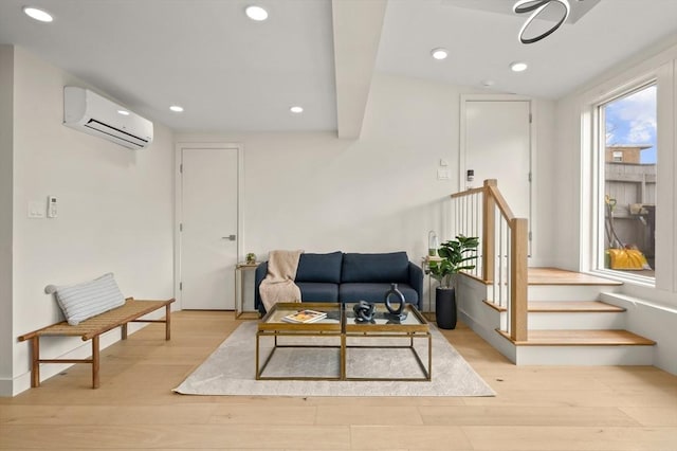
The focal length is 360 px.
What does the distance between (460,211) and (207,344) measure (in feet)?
10.7

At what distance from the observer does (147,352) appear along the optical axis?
3.20 m

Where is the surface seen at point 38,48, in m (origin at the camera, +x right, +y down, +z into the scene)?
(-2.11, -1.25, 2.52)

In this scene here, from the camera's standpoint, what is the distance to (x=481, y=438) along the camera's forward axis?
6.29 feet

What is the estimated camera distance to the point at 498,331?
3.18m

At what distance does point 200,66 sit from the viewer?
2.87m

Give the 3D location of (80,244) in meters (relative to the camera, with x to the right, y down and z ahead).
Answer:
(-2.18, 0.16, 3.03)

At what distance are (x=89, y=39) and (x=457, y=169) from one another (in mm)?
3925

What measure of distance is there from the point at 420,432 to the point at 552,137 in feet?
13.4

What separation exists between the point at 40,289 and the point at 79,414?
1.02 metres

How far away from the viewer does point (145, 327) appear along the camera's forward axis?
3.93m

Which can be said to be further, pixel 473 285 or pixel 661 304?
pixel 473 285

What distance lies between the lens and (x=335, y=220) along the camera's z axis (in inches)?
185

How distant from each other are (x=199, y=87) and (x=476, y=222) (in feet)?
10.8

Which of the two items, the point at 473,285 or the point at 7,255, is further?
the point at 473,285

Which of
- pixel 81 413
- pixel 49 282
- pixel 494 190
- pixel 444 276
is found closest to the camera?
pixel 81 413

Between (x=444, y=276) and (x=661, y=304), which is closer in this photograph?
(x=661, y=304)

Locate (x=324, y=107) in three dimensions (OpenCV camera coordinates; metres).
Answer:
(-0.15, -1.25, 3.79)

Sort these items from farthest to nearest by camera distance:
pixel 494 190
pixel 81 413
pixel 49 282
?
1. pixel 494 190
2. pixel 49 282
3. pixel 81 413

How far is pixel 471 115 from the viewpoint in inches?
180

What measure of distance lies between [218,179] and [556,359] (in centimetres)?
417

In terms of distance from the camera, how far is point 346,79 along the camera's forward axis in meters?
2.81

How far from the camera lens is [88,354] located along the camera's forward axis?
3.08 m
